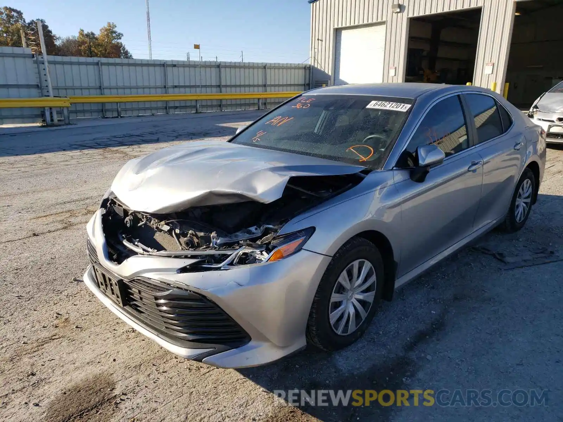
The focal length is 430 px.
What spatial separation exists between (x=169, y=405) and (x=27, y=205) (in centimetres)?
458

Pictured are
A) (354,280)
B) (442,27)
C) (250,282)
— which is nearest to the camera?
(250,282)

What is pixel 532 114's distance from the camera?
1009 cm

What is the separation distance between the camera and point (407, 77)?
79.5 feet

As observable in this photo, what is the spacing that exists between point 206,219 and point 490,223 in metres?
2.94

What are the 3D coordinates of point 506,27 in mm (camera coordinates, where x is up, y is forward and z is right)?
(6349, 15000, 7788)

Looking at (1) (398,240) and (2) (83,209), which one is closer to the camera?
(1) (398,240)

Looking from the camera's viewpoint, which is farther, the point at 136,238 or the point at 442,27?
the point at 442,27

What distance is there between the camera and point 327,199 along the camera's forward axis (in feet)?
8.77

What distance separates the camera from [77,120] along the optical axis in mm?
16266

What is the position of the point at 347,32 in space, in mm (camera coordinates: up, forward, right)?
(8847, 21438, 3269)

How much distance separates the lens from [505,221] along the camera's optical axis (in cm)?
471

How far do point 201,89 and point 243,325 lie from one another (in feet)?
64.9

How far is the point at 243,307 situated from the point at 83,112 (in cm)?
1698

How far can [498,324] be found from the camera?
3166mm

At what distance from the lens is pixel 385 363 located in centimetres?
273

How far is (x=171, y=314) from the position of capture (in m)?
2.34

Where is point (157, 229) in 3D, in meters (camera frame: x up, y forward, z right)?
(-0.12, 2.77, -0.80)

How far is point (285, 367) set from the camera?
271cm

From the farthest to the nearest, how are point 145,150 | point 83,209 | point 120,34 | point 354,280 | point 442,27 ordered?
point 120,34 → point 442,27 → point 145,150 → point 83,209 → point 354,280

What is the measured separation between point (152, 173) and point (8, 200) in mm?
4256

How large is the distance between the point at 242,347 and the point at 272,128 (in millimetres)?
2255

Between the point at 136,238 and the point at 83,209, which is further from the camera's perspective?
the point at 83,209
